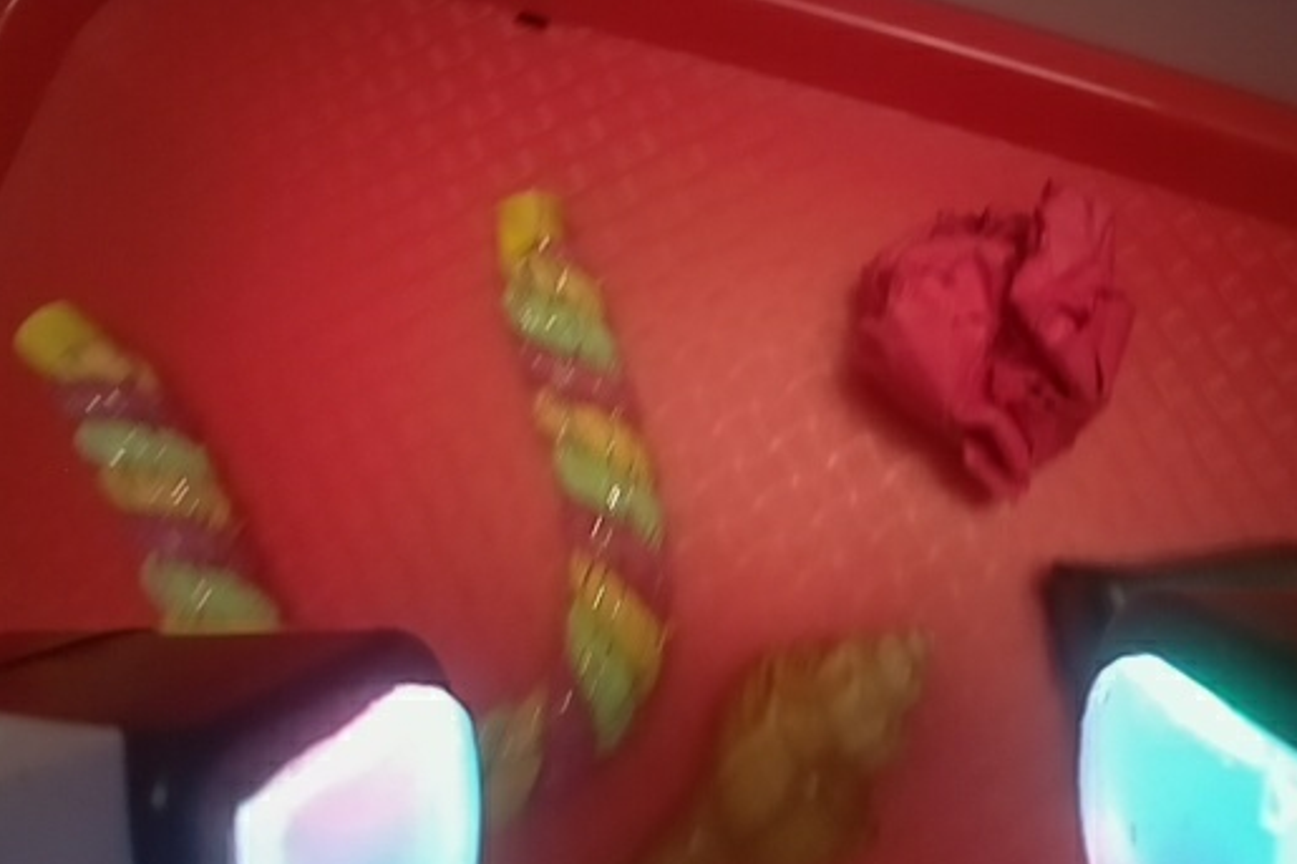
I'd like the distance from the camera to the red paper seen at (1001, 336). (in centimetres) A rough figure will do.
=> 14 centimetres
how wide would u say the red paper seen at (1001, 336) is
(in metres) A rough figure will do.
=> 0.05 metres
